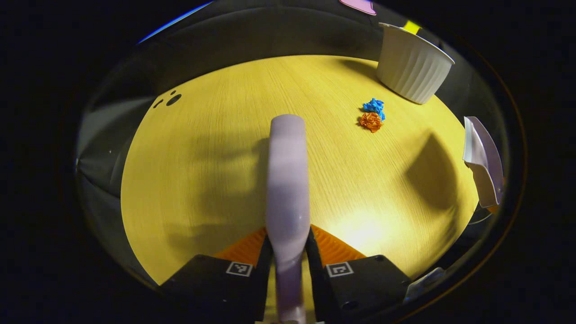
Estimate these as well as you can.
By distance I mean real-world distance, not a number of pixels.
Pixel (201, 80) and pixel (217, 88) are 10.8 centimeters apart.
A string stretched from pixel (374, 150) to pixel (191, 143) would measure 27.3 centimeters.
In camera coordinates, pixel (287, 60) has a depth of 29.5 centimeters.
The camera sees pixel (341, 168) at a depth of 16.8 centimeters.
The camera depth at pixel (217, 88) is 24.3 centimeters.
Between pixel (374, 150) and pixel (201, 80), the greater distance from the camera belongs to pixel (201, 80).
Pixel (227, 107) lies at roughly 21.4 centimeters from the camera.
